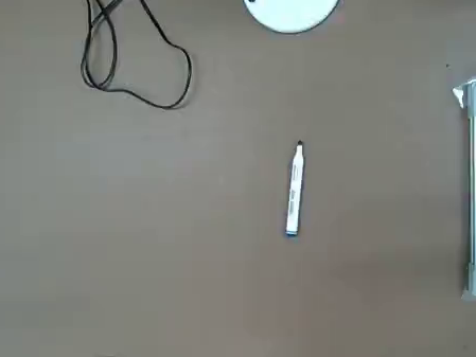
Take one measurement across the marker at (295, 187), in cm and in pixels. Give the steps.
Real span ~ 13.5 cm
Edges: (291, 235), (299, 142)
Span in the image = sqrt((299 - 291)**2 + (235 - 142)**2) = 93 px
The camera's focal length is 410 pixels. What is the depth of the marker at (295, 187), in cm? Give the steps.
Depth = focal length * real span / span in the image = 410 * 13.5 / 93 = 59.5 cm
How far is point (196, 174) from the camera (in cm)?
61.0
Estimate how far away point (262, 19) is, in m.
0.565
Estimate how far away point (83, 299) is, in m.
0.655
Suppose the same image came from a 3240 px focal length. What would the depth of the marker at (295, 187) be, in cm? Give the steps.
Depth = focal length * real span / span in the image = 3240 * 13.5 / 93 = 470.3 cm
